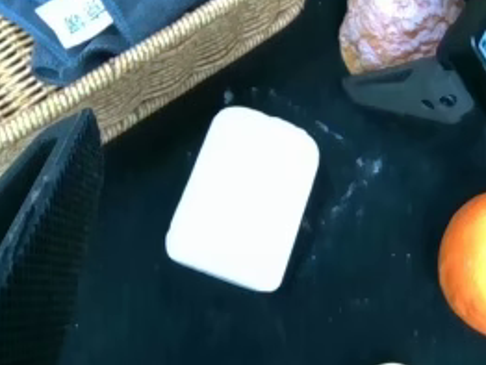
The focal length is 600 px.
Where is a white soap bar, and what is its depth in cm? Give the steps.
Pixel: (242, 206)
Edges: (218, 276), (271, 118)
Span in the image = sqrt((271 - 218)^2 + (276 - 118)^2) = 167 px
True span: about 8.4 cm
Distance = focal length * true span / span in the image = 600 * 8.4 / 167 = 30.2 cm
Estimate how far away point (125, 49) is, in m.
0.294
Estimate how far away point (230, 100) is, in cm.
33.7
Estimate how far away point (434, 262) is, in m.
0.318
